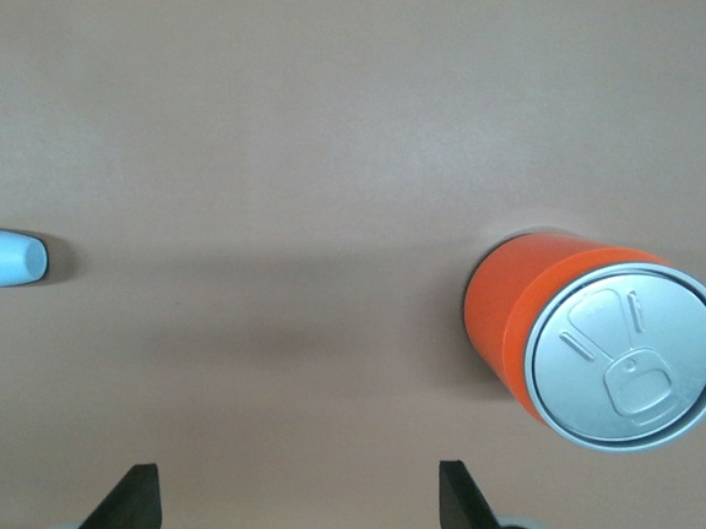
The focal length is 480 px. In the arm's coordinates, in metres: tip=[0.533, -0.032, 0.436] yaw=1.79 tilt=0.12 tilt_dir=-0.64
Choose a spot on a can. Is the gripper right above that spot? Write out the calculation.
Can: pixel (596, 333)
Where the gripper would land: (351, 276)
Gap right in the picture ≈ 0.209 m
Gap up in the picture ≈ -0.016 m
Picture right, in the arm's axes = (cos(yaw), sin(yaw)) = (cos(1.79), sin(1.79)) = (-0.217, 0.976)
Picture up, in the arm's axes = (-sin(yaw), cos(yaw)) = (-0.976, -0.217)
Move = gap right * picture right + gap up * picture up = 0.209 * (-0.217, 0.976) + (-0.016) * (-0.976, -0.217) = (-0.030, 0.207) m
Target = tip + move = (0.533, -0.032) + (-0.030, 0.207) = (0.503, 0.175) m
Length of the move = sqrt((-0.030)^2 + 0.207^2) = 0.209 m
Lined up (within 0.02 m)? 0.209 >= 0.02, so no
